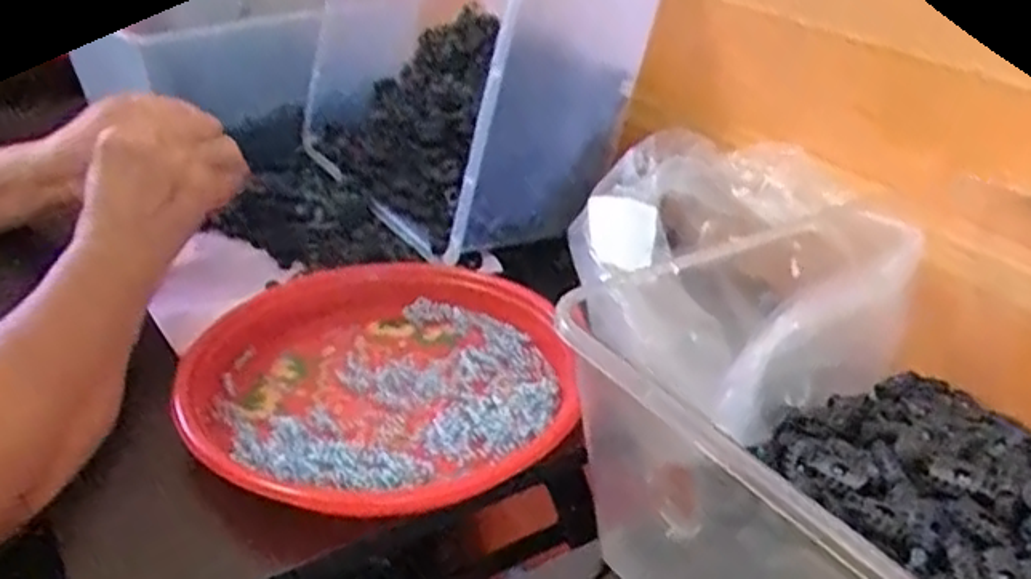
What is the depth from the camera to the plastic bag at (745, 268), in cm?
58.6
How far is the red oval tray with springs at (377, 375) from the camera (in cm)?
58.0
